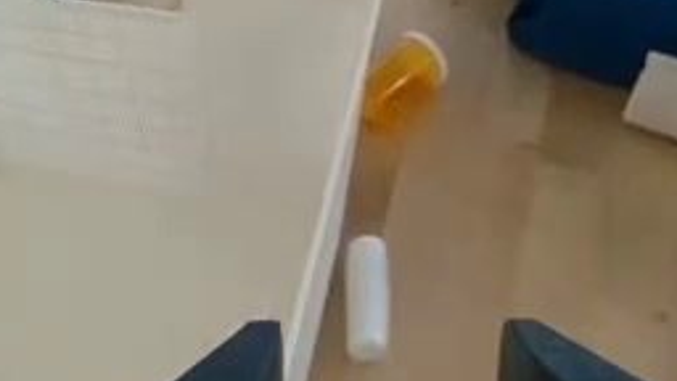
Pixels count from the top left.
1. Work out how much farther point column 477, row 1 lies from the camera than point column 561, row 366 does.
62.3 centimetres.
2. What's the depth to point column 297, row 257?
55.7 centimetres.
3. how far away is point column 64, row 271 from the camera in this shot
54.6 centimetres.
